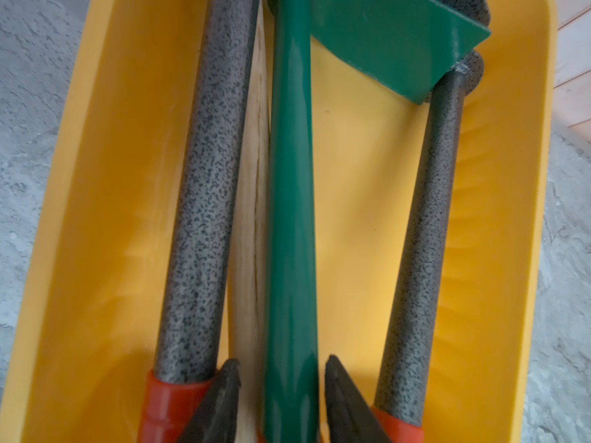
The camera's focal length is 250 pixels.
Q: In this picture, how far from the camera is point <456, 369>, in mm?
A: Its depth is about 170 millimetres.
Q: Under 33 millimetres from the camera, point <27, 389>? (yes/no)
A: No.
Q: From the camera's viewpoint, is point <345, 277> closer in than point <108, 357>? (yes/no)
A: No.
